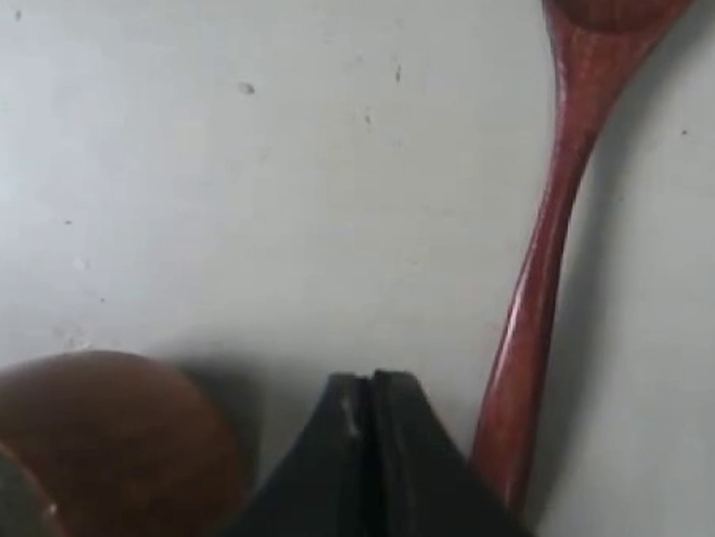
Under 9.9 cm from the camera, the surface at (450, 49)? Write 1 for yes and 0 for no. 0
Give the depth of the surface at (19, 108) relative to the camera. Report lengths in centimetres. 23.2 cm
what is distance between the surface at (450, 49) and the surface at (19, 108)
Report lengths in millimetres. 128 mm
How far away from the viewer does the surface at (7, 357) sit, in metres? 0.234 m
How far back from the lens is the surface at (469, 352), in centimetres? 19.9 cm
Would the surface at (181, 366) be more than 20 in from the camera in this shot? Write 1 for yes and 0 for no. 0
